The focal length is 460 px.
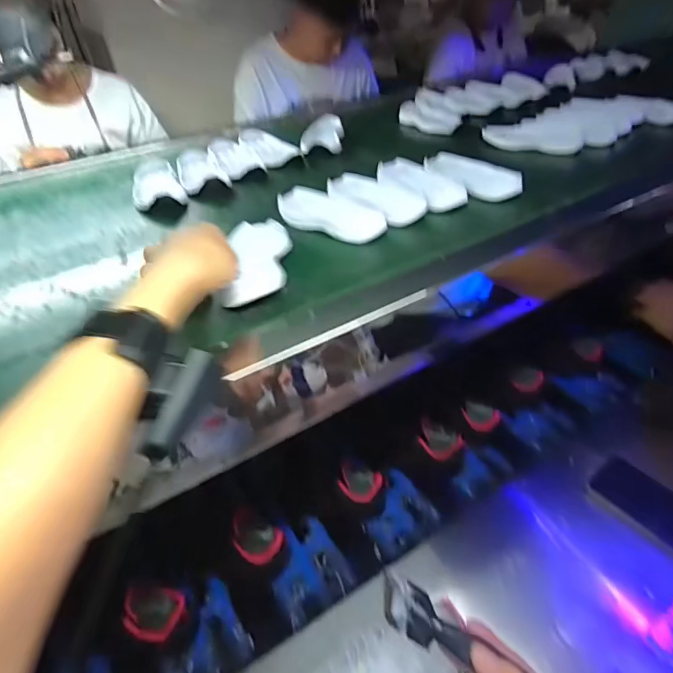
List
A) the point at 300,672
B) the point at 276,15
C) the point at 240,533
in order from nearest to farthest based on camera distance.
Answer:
the point at 300,672 → the point at 240,533 → the point at 276,15

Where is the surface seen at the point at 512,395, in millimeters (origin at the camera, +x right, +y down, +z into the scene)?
(311, 102, 815)

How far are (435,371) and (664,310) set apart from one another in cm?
38.4

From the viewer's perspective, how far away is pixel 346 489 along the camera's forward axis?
624 mm

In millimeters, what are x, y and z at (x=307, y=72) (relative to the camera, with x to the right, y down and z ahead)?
(-100, -914, 1528)

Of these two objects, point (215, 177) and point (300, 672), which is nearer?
point (300, 672)

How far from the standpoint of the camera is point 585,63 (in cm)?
119.1

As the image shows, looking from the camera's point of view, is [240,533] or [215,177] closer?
[240,533]

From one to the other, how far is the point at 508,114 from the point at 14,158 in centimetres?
120.9

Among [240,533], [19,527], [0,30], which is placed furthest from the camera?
[0,30]

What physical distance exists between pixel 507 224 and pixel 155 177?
0.504 meters

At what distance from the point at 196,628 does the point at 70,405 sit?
0.464 metres

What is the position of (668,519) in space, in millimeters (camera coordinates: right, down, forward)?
(403, 220, 569)

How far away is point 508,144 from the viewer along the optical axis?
28.42 inches

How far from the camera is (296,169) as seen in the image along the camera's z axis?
2.396 feet

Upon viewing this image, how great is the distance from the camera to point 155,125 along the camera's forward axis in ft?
4.309

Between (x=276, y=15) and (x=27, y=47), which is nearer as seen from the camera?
(x=27, y=47)

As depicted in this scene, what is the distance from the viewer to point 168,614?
520 millimetres

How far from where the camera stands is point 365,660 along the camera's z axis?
491mm

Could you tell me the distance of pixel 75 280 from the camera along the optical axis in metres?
0.498

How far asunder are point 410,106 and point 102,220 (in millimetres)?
628

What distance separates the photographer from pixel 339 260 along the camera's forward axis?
0.470 meters

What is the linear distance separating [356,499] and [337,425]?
0.124 meters
